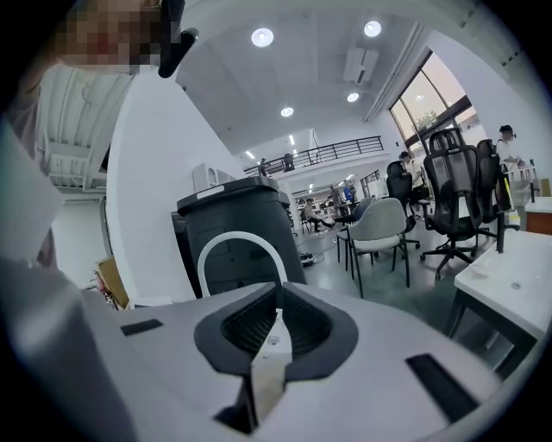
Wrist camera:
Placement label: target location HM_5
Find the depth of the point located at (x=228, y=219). 0.54 metres
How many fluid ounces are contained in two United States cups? Two United States cups contain 16 fluid ounces.
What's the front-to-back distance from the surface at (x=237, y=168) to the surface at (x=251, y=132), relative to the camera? 1.80 metres
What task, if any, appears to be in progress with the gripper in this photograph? No clear task; the gripper holds nothing identifiable
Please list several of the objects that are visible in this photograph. Chairs, tables, a dark bin-like container, ceiling lights, a railing
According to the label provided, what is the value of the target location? HM_5
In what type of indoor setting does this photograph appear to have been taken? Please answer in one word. Office
